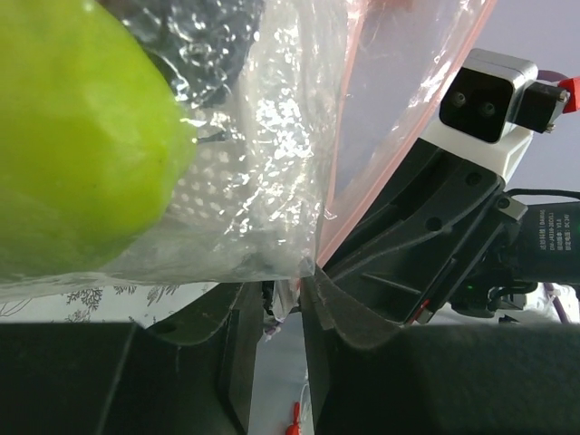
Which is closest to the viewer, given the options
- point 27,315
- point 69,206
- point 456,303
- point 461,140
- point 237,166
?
point 69,206

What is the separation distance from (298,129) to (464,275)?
0.160 metres

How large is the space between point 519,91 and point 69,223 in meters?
0.217

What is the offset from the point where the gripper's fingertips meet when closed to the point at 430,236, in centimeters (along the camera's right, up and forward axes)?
(7.6, 1.0, 3.0)

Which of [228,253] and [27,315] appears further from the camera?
[27,315]

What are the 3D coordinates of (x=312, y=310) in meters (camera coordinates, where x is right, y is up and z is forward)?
(0.007, -0.023, 0.090)

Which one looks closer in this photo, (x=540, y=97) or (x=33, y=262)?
(x=33, y=262)

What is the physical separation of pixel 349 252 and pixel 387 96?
3.29 inches

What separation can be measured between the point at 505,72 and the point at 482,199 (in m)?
0.070

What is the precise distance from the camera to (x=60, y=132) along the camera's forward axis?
0.203 ft

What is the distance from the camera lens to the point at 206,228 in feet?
0.299

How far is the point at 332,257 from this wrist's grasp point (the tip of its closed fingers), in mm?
40

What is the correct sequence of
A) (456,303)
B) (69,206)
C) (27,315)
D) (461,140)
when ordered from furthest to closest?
(456,303), (461,140), (27,315), (69,206)

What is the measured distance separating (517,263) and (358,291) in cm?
13.9

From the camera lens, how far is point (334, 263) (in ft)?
0.595

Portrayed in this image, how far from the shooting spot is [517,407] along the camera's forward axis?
29mm

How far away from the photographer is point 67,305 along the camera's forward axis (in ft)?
0.631

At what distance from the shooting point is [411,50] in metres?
0.127

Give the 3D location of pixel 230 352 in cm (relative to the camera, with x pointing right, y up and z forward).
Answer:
(-1.0, -2.4, 6.5)

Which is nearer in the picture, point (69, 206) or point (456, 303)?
point (69, 206)

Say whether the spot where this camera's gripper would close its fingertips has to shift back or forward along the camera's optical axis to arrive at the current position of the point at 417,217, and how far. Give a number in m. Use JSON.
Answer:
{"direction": "forward", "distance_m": 0.036}

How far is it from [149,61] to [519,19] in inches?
29.04

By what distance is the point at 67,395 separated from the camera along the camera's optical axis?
0.030 m

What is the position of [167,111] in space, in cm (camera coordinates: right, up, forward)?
(-2.4, 2.3, 7.4)

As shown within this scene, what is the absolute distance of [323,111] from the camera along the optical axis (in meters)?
0.107

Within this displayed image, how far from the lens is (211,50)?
7.7 centimetres

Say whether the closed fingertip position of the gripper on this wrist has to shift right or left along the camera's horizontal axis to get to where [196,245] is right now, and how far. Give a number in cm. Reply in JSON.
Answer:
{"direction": "left", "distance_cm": 2.1}
